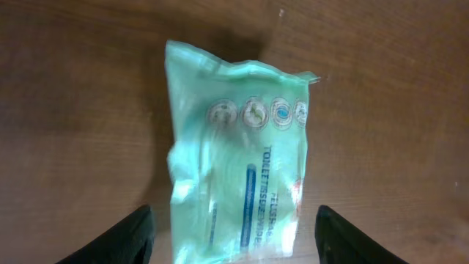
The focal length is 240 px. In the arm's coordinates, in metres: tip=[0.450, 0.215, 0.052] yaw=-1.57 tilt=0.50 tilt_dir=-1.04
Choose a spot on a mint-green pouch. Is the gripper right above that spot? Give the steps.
Mint-green pouch: pixel (237, 158)
Spot straight below the gripper: (213, 196)
Offset right in the picture ≈ 0.012 m
Offset up in the picture ≈ 0.018 m
Picture right, in the arm's axes = (cos(yaw), sin(yaw)) = (cos(-1.57), sin(-1.57)) = (0.001, -1.000)
Picture up, in the arm's axes = (-sin(yaw), cos(yaw)) = (1.000, 0.001)
Move = offset right × picture right + offset up × picture up = 0.012 × (0.001, -1.000) + 0.018 × (1.000, 0.001) = (0.018, -0.012) m
Target = tip + move = (0.450, 0.215) + (0.018, -0.012) = (0.468, 0.203) m
Length of the move = √(0.018² + (-0.012)²) = 0.022 m
Lined up (within 0.02 m)? 0.022 ≥ 0.02, so no
